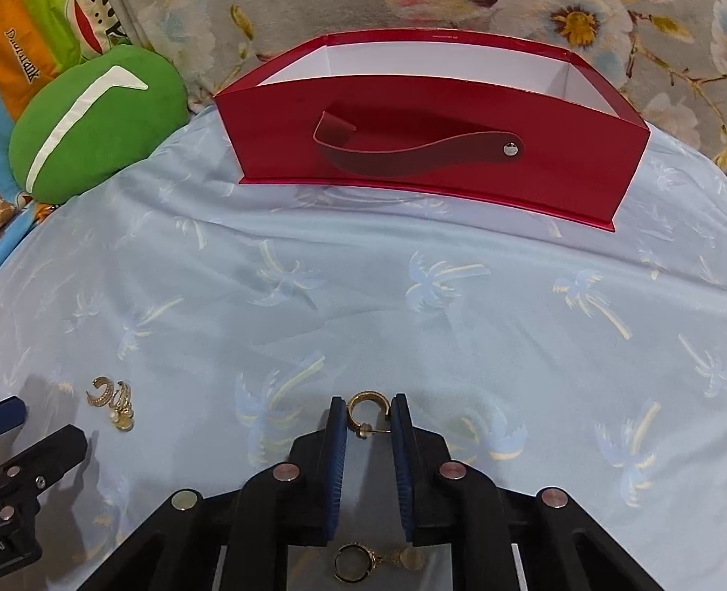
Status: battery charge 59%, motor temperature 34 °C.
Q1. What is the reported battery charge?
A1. The reported battery charge is 59%.

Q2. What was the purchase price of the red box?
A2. The photo cannot show that.

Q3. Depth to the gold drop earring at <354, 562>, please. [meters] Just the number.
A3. 0.085

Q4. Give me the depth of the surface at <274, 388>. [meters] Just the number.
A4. 0.135

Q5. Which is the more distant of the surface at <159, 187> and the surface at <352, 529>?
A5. surface at <159, 187>

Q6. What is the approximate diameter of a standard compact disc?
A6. A standard compact disc is approximately 12 centimetres in diameter.

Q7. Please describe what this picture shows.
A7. A black gripper holds a small gold hoop earring above a light blue patterned cloth, with other gold jewellery, an open red box with a strap handle and a green cushion-like object nearby.

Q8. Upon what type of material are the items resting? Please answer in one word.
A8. Fabric

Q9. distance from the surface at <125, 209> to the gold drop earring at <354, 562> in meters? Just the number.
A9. 0.367

